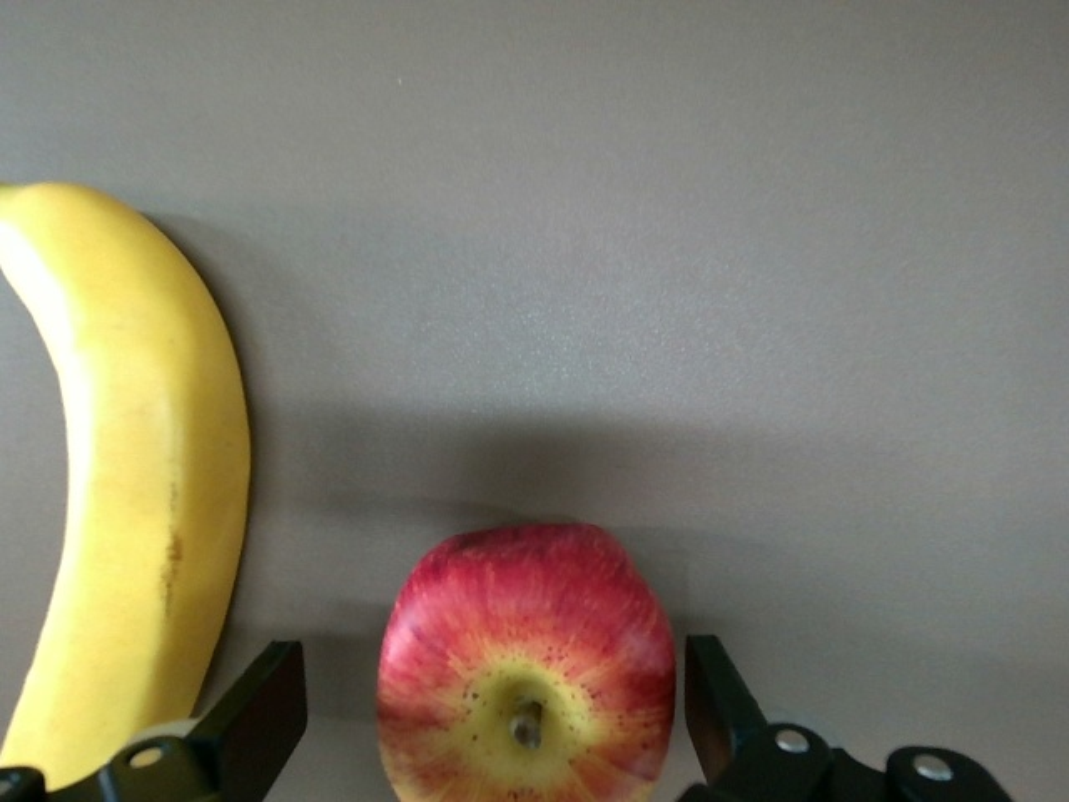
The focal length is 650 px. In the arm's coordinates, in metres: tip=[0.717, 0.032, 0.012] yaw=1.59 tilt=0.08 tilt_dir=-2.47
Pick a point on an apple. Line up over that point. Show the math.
Apple: at (526, 669)
Going straight down, the gripper lands at: (499, 653)
Error right in the picture ≈ 0.010 m
Error up in the picture ≈ 0.013 m, after correcting for the viewing angle (in raw pixels, the point is below the landing spot)
Picture right, in the arm's axes = (cos(yaw), sin(yaw)) = (cos(1.59), sin(1.59)) = (-0.019, 1.000)
Picture up, in the arm's axes = (-sin(yaw), cos(yaw)) = (-1.000, -0.019)
Move = error right · picture right + error up · picture up = 0.010 · (-0.019, 1.000) + 0.013 · (-1.000, -0.019) = (-0.013, 0.010) m
Goal = tip + move = (0.717, 0.032) + (-0.013, 0.010) = (0.704, 0.042) m
Length of the move = √((-0.013)² + 0.010²) = 0.016 m
Lined up to begin with (within 0.02 m)? 0.016 < 0.02, so yes
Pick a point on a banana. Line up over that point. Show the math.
Banana: at (141, 483)
Going straight down, the gripper lands at: (499, 653)
Error right in the picture ≈ -0.082 m
Error up in the picture ≈ 0.046 m
Picture right, in the arm's axes = (cos(yaw), sin(yaw)) = (cos(1.59), sin(1.59)) = (-0.019, 1.000)
Picture up, in the arm's axes = (-sin(yaw), cos(yaw)) = (-1.000, -0.019)
Move = error right · picture right + error up · picture up = -0.082 · (-0.019, 1.000) + 0.046 · (-1.000, -0.019) = (-0.044, -0.083) m
Goal = tip + move = (0.717, 0.032) + (-0.044, -0.083) = (0.673, -0.051) m
Length of the move = √((-0.044)² + (-0.083)²) = 0.094 m
Lined up to begin with (within 0.02 m)? 0.094 ≥ 0.02, so no
